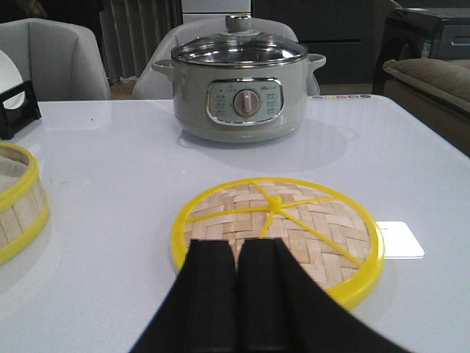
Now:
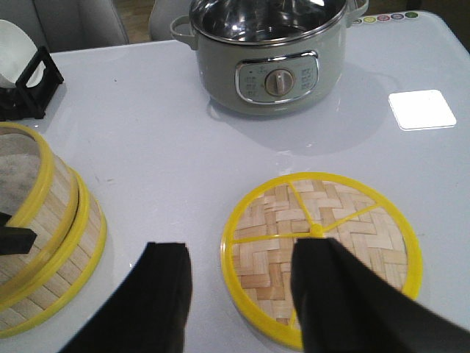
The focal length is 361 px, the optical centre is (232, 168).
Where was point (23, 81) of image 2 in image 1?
[1, 99]
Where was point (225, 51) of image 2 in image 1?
[198, 72]
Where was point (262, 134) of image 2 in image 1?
[228, 157]
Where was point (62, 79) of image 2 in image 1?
[40, 116]
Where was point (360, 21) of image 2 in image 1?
[322, 98]
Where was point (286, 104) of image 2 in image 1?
[252, 129]
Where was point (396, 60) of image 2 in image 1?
[353, 120]
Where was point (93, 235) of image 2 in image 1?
[32, 208]
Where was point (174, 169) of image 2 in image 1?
[135, 177]
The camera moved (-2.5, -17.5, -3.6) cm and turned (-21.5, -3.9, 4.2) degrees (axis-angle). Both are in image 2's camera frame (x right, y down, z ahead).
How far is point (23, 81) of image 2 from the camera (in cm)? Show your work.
Match in image 1: (1, 99)
Lens distortion: small
Corrected for the turn = (1, 99) rotated by (21.5, 3.9, -4.2) degrees = (-6, -34)
Disparity in y = -34 - 81 = -115 px
Pixels from centre = -34 - 168 = -202 px
Depth = (focal length * move down - pixels from centre * move ahead) / disparity = (361 * (-17.5) - (-202) * (-3.6)) / (-115) = (-6317.5 - 727.2) / (-115) = -7044.7 / (-115) = 61.3 cm
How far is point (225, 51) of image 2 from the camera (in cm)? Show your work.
Match in image 1: (198, 72)
Lens distortion: small
Corrected for the turn = (198, 72) rotated by (21.5, 3.9, -4.2) degrees = (205, -94)
Disparity in y = -94 - 51 = -145 px
Pixels from centre = -94 - 168 = -262 px
Depth = (focal length * move down - pixels from centre * move ahead) / disparity = (361 * (-17.5) - (-262) * (-3.6)) / (-145) = (-6317.5 - 943.2) / (-145) = -7260.7 / (-145) = 50.1 cm
